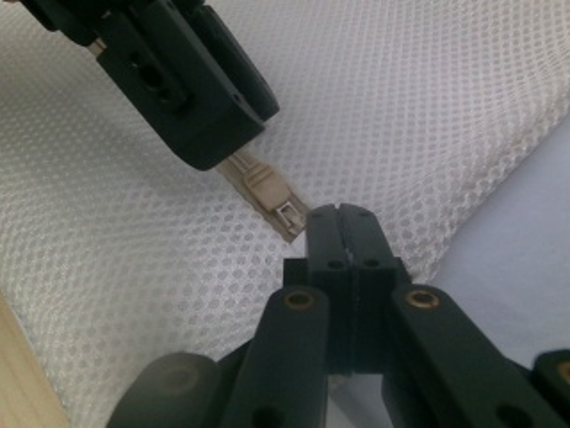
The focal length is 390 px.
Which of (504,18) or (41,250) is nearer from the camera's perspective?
(41,250)

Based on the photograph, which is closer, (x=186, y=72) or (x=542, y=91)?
(x=186, y=72)

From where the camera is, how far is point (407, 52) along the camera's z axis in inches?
6.41

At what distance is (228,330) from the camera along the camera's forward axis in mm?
93

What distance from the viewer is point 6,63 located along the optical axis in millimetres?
191

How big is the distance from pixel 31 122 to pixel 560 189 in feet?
0.675

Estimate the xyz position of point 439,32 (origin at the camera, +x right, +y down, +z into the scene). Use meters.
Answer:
(0.068, -0.080, 0.166)

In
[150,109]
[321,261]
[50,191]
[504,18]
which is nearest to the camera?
[321,261]

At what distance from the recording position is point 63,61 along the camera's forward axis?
18.9 cm

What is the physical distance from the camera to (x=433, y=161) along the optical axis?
11.7 centimetres

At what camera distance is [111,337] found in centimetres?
9.4

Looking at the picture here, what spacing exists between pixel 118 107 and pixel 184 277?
0.097m

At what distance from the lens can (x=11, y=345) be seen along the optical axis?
13.2 cm

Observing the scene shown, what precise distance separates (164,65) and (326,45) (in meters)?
0.101

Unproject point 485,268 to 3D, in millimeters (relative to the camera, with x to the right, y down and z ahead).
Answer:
(63, 17, 118)

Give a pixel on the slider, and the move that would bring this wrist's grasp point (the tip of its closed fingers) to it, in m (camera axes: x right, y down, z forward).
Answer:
(269, 189), offset (-0.019, -0.013, 0.002)

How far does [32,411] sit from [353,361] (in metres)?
0.103

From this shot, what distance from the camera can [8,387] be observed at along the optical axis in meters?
0.125
